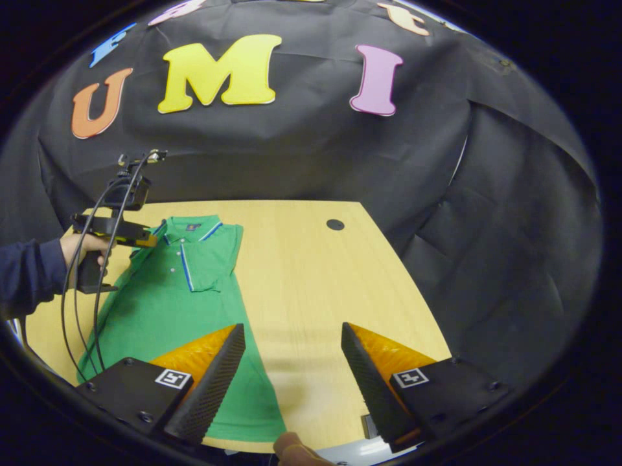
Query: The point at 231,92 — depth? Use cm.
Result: 41.3 centimeters.
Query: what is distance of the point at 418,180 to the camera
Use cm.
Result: 70.3 centimeters.
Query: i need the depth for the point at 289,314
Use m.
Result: 0.342 meters.
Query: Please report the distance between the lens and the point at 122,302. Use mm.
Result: 258 millimeters.
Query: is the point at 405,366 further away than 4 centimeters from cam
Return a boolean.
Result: True
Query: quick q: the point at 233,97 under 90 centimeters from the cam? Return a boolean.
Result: True
